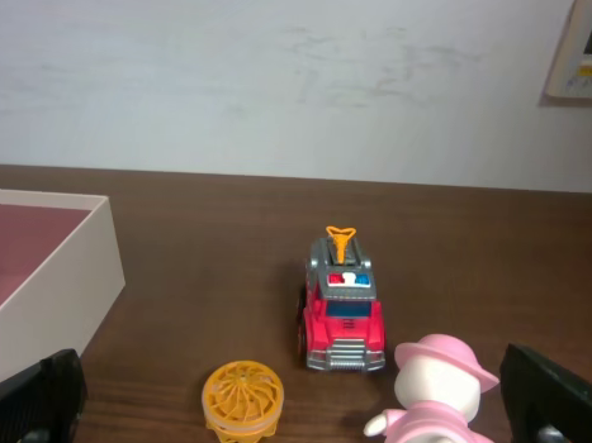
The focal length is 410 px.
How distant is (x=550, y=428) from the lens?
8.1cm

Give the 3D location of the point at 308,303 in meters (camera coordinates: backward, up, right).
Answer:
(-0.316, -0.063, 0.009)

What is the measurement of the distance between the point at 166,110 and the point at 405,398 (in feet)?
1.573

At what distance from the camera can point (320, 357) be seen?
0.949ft

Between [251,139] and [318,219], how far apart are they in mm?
167

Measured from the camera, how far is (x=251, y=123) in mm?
581

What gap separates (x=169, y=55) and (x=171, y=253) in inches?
11.00

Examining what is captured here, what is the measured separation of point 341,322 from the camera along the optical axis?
29.2cm

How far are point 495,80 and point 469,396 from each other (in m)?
0.452

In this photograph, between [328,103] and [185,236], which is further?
[328,103]

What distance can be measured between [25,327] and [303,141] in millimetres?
434

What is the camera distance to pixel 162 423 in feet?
0.858

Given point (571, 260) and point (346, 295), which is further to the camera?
point (571, 260)

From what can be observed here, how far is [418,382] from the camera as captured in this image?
25.5 centimetres

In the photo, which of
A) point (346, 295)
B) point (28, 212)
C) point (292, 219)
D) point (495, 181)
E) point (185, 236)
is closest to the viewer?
point (346, 295)

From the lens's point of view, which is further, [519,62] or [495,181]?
[495,181]

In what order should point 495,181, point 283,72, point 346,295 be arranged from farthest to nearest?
point 495,181, point 283,72, point 346,295

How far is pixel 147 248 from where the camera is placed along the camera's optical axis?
43.4cm

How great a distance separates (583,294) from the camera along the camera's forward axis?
413 mm

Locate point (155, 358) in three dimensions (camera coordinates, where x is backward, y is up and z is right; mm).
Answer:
(-307, -104, -107)

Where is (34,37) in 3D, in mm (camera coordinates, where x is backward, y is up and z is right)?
(-524, 243, -344)

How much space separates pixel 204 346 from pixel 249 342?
0.035 m

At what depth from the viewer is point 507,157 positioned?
1.987 feet
